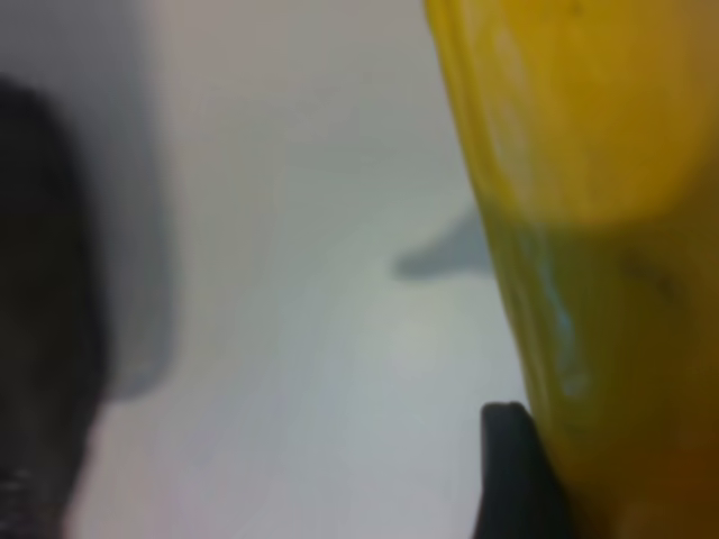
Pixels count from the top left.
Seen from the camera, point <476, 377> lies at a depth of 26 cm.
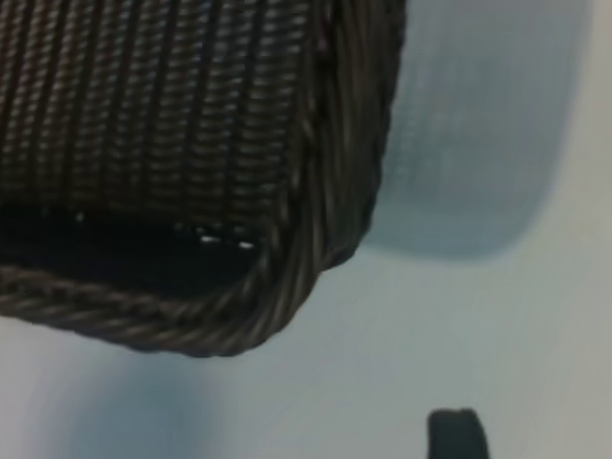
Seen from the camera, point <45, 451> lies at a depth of 41 cm.
